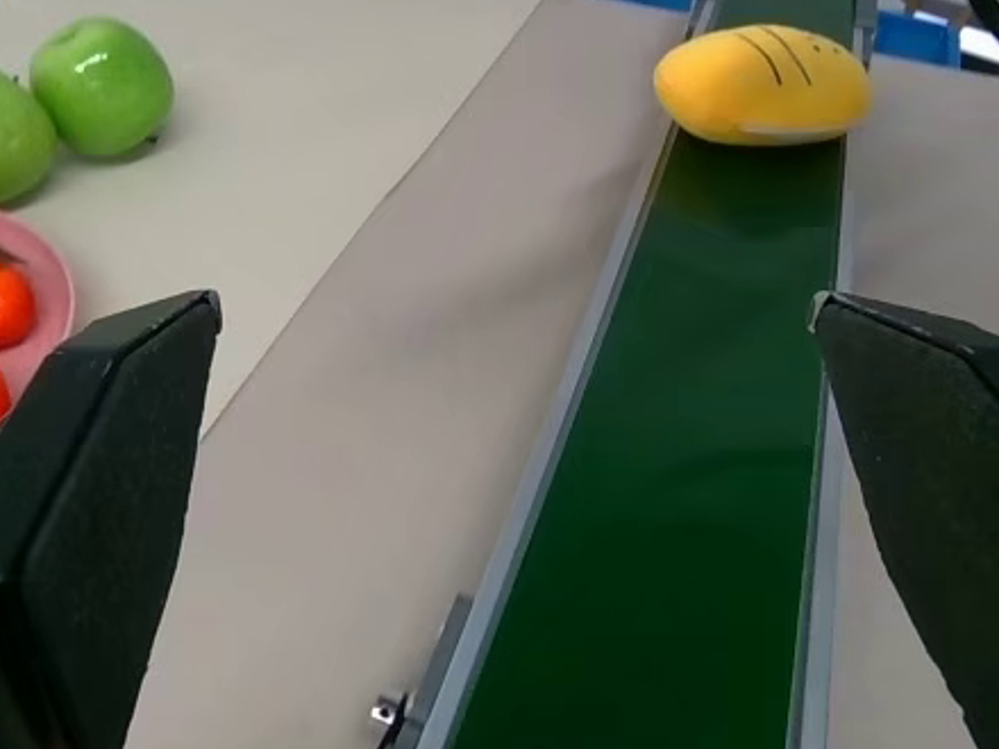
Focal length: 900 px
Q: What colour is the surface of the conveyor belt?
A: Dark green.
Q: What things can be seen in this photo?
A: There are two green apples, a pink dish holding red-orange items, a conveyor belt with a yellow plush-looking object on it, and two dark gripper fingers.
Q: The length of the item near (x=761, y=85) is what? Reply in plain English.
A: Physically, the item near (x=761, y=85) is about 10 centimeters in length.
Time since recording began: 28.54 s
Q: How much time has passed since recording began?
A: 28.54 seconds have passed since recording began.
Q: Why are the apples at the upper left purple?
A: They're green, not purple.
